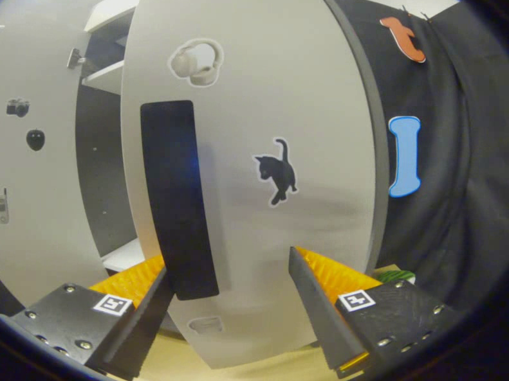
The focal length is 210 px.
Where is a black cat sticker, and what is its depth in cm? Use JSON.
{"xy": [275, 169], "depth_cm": 15.2}
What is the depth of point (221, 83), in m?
0.145
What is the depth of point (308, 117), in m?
0.154
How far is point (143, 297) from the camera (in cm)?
7.8
